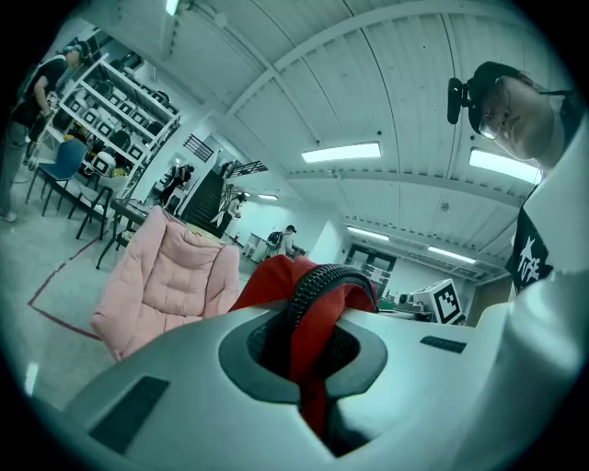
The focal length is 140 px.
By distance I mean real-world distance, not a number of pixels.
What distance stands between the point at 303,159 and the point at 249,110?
1482mm

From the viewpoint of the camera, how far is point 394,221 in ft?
10.255

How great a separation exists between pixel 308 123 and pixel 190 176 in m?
4.108

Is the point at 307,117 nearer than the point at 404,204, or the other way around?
the point at 307,117

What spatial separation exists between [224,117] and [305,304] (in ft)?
11.458

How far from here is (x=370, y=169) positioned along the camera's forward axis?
2149 millimetres

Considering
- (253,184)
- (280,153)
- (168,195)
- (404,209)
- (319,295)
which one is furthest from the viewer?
(253,184)

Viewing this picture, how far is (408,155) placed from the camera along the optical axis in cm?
147.3

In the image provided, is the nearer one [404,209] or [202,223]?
[404,209]

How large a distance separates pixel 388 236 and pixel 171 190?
639.0cm

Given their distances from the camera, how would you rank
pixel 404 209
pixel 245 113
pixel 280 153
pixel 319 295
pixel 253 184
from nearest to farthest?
1. pixel 319 295
2. pixel 245 113
3. pixel 404 209
4. pixel 280 153
5. pixel 253 184

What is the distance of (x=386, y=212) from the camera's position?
2.993m

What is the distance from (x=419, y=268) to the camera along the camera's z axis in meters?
3.875

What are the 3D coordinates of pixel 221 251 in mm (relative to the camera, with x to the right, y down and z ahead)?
(-524, 127, 909)

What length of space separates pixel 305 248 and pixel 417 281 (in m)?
4.111

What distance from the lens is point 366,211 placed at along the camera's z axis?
3.434 m

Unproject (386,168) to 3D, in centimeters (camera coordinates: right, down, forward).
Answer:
(149.8, -106.7, 192.5)

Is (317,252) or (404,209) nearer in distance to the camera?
(404,209)

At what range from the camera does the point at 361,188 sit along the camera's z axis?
2.722 m

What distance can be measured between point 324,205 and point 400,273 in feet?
12.016

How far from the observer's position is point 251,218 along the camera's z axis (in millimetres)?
5296

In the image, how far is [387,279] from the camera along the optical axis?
437.7cm

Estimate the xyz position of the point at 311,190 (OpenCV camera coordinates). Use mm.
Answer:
(456, -1235, 3891)
